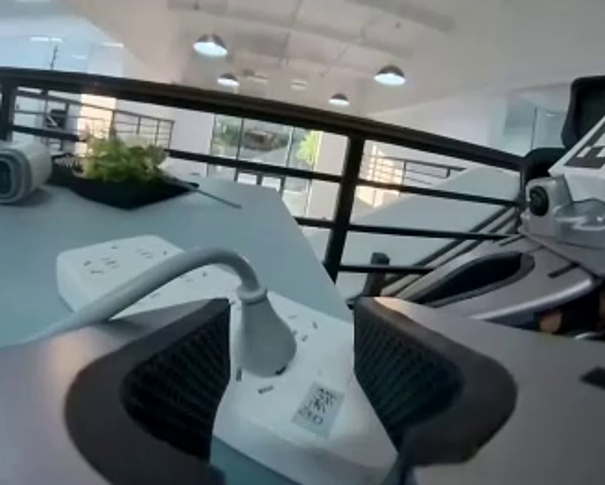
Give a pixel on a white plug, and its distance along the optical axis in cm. (x=260, y=336), 12.6 cm
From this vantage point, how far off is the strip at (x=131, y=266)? 17.6 cm
